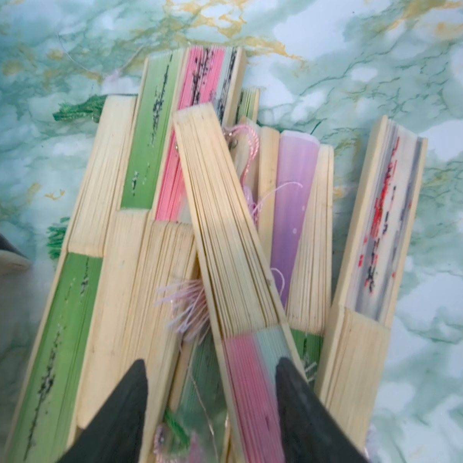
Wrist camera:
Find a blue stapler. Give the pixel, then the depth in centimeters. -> not visible
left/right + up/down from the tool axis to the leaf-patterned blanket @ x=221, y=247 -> not in view
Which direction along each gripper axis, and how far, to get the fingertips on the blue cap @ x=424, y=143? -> can't see any blue cap
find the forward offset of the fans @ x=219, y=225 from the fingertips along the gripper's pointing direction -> 5.4 cm
